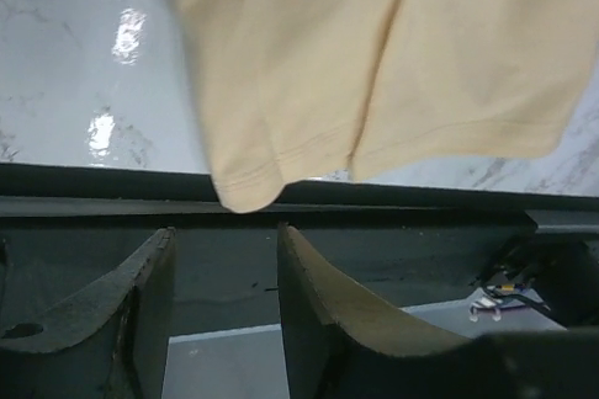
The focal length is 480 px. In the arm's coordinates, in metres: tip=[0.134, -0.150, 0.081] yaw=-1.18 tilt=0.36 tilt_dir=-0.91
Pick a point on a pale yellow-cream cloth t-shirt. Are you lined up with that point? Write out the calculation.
Pale yellow-cream cloth t-shirt: pixel (376, 26)
Spot straight below the gripper: (162, 103)
Offset right in the picture ≈ 0.091 m
Offset up in the picture ≈ 0.023 m
Picture right, in the arm's axes = (cos(yaw), sin(yaw)) = (cos(-1.18), sin(-1.18)) = (0.381, -0.925)
Picture up, in the arm's axes = (-sin(yaw), cos(yaw)) = (0.925, 0.381)
Move = offset right × picture right + offset up × picture up = 0.091 × (0.381, -0.925) + 0.023 × (0.925, 0.381) = (0.056, -0.075) m
New position = tip + move = (0.134, -0.150) + (0.056, -0.075) = (0.190, -0.225) m
Distance to move = √(0.056² + (-0.075)²) = 0.094 m
Lined up (within 0.02 m)? 0.094 ≥ 0.02, so no
